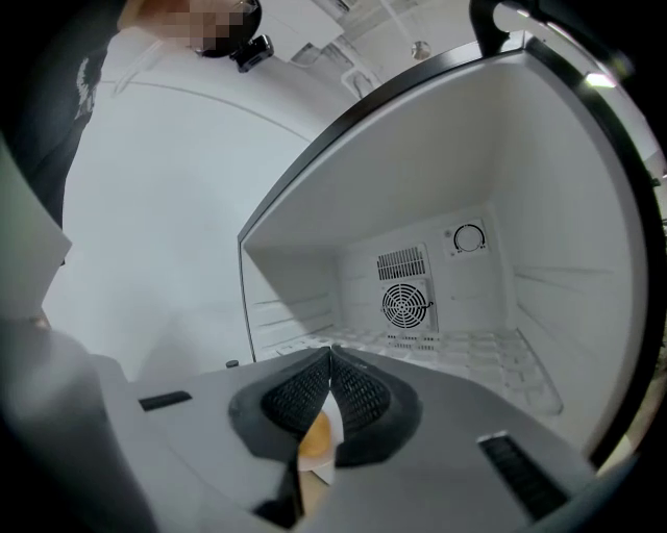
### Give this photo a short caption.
Gripper facing an open mini fridge

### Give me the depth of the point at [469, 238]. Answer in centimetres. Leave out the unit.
18.0

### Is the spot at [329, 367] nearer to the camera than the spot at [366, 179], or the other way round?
spot at [329, 367]

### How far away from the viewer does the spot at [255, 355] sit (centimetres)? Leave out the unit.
23.0

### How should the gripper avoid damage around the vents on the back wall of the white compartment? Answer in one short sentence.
Keep the gripper's tips away from the vent slots so they don't get caught or bend them.

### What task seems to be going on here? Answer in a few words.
Putting something in or taking something out of a small fridge

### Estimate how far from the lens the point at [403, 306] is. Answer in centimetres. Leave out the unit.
24.7

